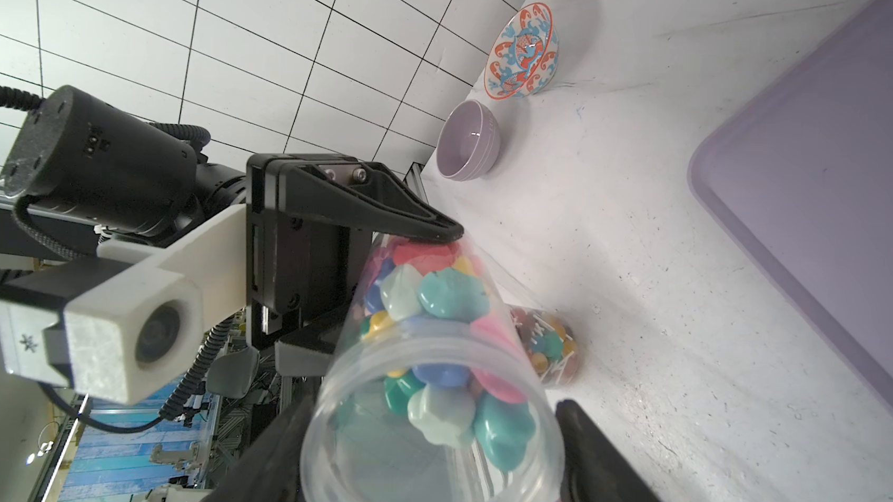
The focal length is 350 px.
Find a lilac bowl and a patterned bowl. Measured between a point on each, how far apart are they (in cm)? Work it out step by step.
Lilac bowl: pixel (459, 140), depth ≈ 57.0 cm
Patterned bowl: pixel (526, 48), depth ≈ 49.1 cm
Gap across the image ≈ 13.5 cm
Depth gap = 57.0 − 49.1 = 7.9 cm
Total distance = √(gap across the image² + depth gap²) = √(13.5² + 7.9²) = 15.6 cm
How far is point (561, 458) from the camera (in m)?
0.08
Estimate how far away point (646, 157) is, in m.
0.35
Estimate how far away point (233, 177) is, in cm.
23.4
